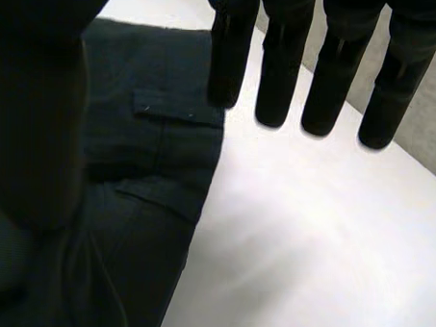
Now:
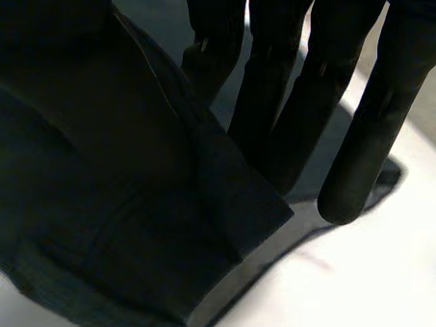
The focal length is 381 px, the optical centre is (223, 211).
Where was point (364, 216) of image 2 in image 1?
[345, 281]
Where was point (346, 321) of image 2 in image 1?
out of view
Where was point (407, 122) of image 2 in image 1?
[406, 153]
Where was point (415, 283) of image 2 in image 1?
out of view
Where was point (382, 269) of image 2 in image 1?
out of view
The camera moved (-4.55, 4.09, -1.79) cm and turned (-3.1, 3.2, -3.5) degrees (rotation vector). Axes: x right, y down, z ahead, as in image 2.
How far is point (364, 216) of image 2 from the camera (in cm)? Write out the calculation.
Same point in image 1: (345, 281)
Lens distortion: small
Without the rotation = (345, 281) rotated by (3.1, -3.2, 3.5) degrees = (317, 265)
Parallax in y = 265 − 216 = 49 px
Pixels from centre = 265 − 211 = 54 px
Depth = (focal length × move down − pixels from centre × move ahead) / parallax = (381 × 4.09 − 54 × (-1.79)) / 49 = (1558.29 − (-96.66)) / 49 = 1654.95 / 49 = 33.8 cm
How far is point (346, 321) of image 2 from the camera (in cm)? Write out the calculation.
Same point in image 1: out of view, so can't triangulate
Estimated depth ≈ 23.4 cm
